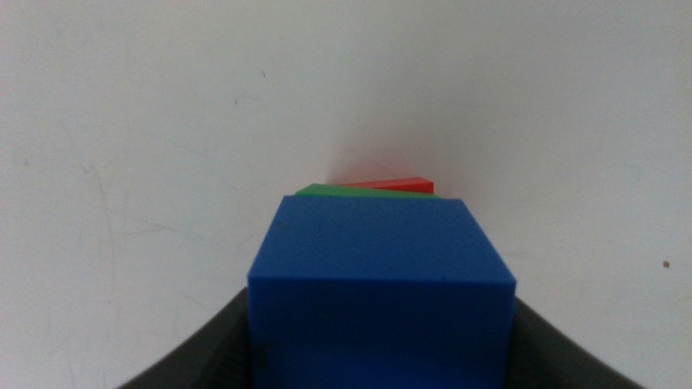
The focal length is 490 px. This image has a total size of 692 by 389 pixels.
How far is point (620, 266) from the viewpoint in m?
0.246

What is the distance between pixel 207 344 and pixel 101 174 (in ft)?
0.625

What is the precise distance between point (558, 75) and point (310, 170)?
129 millimetres

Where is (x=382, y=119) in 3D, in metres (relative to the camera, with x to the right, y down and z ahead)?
(0.018, -0.036, 0.239)

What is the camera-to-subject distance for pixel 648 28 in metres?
0.238

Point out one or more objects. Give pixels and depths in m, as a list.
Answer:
- blue cube [381, 292]: 0.093 m

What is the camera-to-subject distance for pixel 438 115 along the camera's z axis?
238 mm

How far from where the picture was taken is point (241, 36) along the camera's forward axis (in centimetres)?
23.8

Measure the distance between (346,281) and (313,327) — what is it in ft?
0.039

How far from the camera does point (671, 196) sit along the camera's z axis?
24.3 cm

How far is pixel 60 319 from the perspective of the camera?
25.8cm

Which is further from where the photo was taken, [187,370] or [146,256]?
[146,256]

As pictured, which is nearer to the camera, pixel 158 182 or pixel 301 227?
pixel 301 227

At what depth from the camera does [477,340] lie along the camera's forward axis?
9.6 centimetres

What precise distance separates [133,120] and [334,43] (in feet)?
0.350

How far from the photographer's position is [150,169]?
0.807ft

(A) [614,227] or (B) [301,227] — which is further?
(A) [614,227]

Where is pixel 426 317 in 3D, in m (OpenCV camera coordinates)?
(0.015, 0.024, 0.094)
